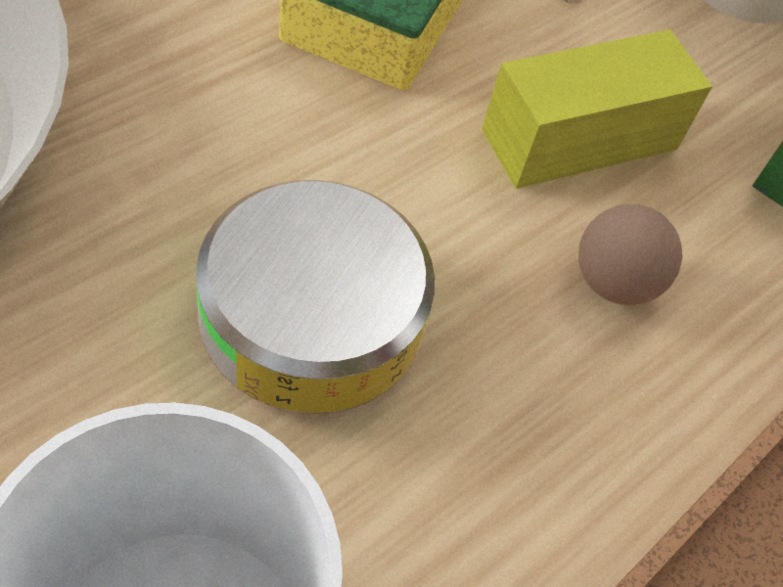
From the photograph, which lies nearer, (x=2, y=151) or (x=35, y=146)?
(x=35, y=146)

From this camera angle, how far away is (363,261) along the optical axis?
35.7cm

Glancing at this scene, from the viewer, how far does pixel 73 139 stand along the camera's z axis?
41.4 centimetres

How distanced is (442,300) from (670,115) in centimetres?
13.2

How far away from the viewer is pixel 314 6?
0.434 meters

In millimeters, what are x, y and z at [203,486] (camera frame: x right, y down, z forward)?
(-55, 56, 292)

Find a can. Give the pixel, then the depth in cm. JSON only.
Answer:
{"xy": [313, 295], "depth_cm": 34.6}

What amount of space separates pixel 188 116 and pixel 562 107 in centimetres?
15.8

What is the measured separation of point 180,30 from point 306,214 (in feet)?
0.475

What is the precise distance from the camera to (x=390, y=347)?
34.1cm

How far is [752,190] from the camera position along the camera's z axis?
1.473ft

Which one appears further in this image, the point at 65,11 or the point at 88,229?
the point at 65,11

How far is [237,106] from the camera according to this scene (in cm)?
43.6

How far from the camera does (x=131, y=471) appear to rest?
27.7cm

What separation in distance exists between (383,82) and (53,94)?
0.488 ft

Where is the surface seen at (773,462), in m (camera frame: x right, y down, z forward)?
(0.142, 0.063, 0.371)

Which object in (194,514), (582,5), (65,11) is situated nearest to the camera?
(194,514)

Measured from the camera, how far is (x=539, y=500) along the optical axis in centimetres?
35.4
